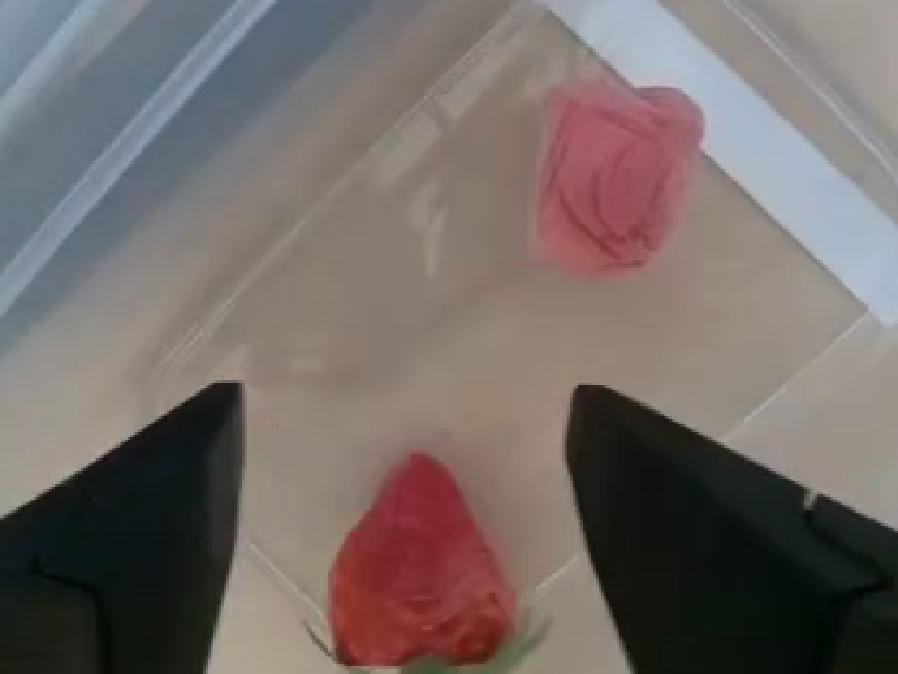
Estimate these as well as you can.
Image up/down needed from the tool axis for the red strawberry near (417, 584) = down
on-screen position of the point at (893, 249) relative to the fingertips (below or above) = above
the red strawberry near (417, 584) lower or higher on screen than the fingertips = lower
